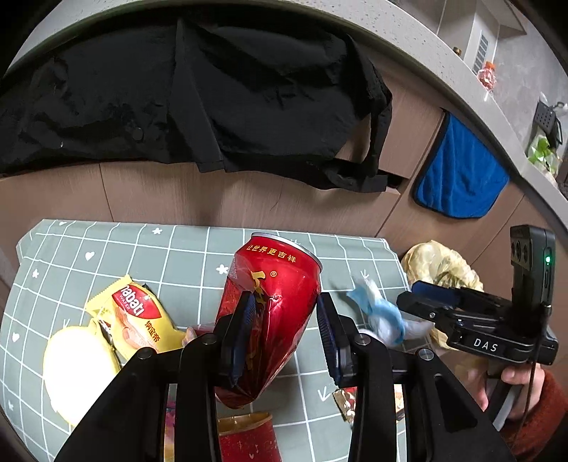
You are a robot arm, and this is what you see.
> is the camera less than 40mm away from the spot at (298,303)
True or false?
false
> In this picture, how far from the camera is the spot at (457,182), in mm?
roughly 295mm
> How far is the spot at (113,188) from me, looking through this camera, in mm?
roughly 217mm
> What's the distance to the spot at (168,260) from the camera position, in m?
roughly 0.233m
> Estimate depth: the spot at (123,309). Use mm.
roughly 157mm
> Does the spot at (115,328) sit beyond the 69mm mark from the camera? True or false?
true
